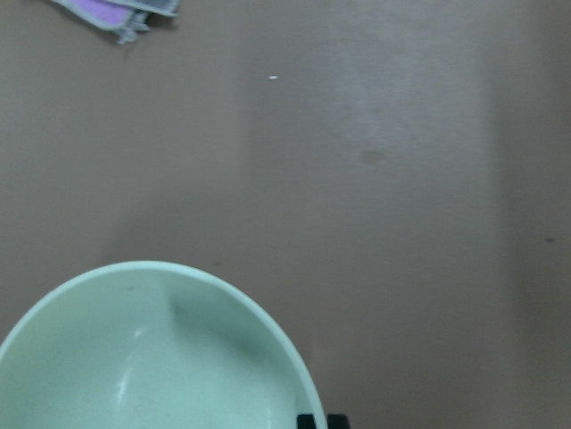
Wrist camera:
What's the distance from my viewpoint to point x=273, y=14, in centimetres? 27.5 cm.
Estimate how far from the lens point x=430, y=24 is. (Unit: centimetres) 25.6 cm.
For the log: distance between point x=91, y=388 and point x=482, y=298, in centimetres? 20.1 cm.
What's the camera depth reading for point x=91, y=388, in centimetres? 19.1 cm.
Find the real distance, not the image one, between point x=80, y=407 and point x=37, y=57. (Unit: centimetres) 24.6 cm.
